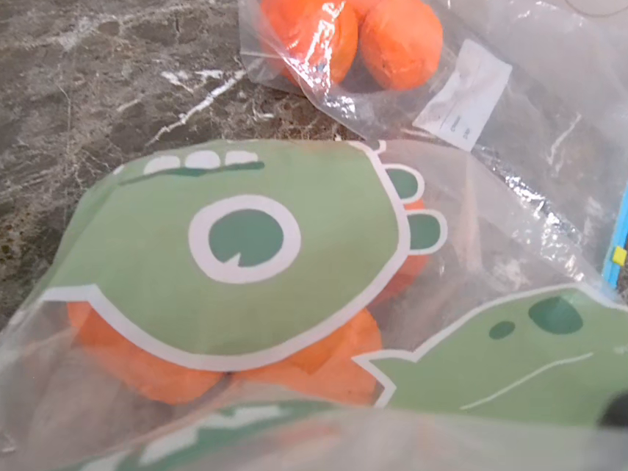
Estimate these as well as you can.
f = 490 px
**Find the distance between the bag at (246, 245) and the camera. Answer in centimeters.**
It's about 21.8 centimeters away.

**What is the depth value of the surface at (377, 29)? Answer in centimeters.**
39.4 centimeters or so.

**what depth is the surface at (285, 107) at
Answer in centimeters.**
Looks like 39.6 centimeters.

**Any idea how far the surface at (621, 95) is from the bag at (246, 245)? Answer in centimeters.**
It's about 41.1 centimeters.

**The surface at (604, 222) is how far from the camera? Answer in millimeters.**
Somewhere near 368 millimeters.

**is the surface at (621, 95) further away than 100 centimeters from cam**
Nope.

